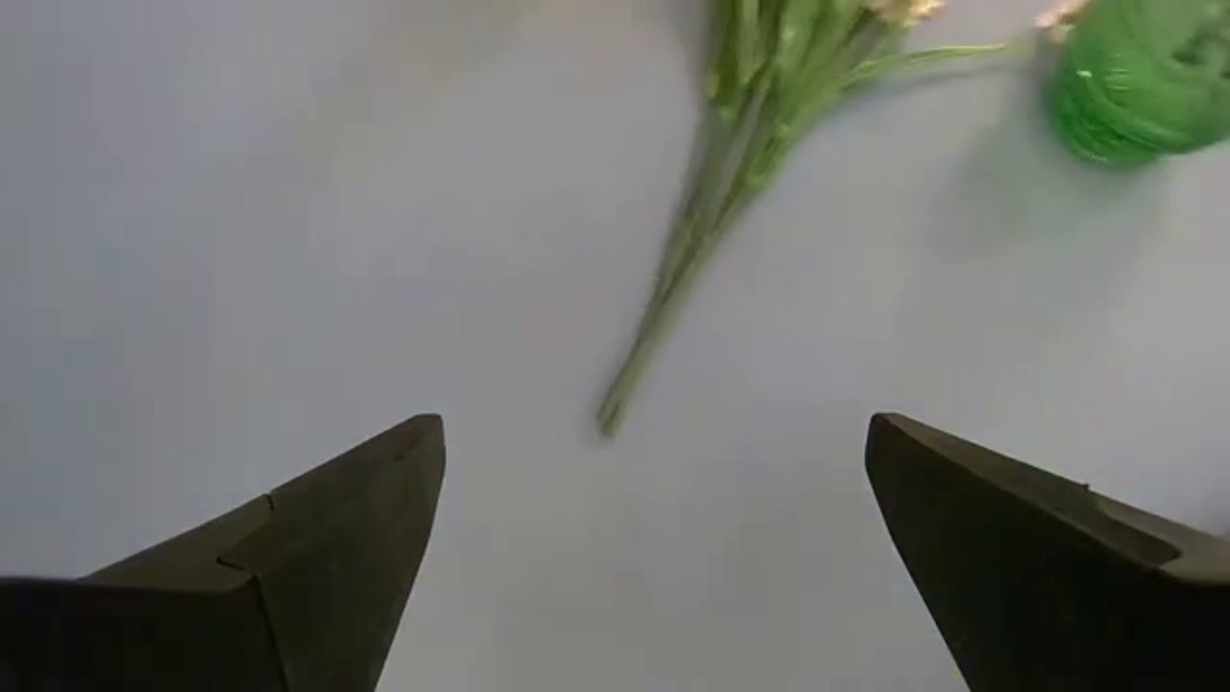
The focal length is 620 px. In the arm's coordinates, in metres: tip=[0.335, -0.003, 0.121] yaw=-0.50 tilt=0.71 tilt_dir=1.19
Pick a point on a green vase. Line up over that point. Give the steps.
Green vase: pixel (1142, 75)
Spot straight below the gripper: (677, 509)
Offset right in the picture ≈ 0.165 m
Offset up in the picture ≈ 0.138 m
Picture right, in the arm's axes = (cos(yaw), sin(yaw)) = (cos(-0.50), sin(-0.50)) = (0.878, -0.479)
Picture up, in the arm's axes = (-sin(yaw), cos(yaw)) = (0.479, 0.878)
Move = offset right × picture right + offset up × picture up = 0.165 × (0.878, -0.479) + 0.138 × (0.479, 0.878) = (0.211, 0.042) m
Target = tip + move = (0.335, -0.003) + (0.211, 0.042) = (0.546, 0.039) m
Length of the move = √(0.211² + 0.042²) = 0.215 m
Lined up before moving (within 0.02 m)? 0.215 ≥ 0.02, so no
